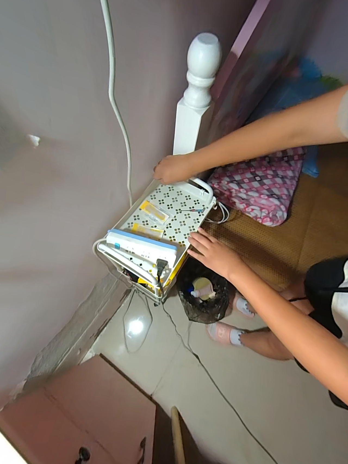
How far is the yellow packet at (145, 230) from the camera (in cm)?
52.5
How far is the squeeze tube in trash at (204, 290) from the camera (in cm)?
105.7
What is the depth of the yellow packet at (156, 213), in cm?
55.2
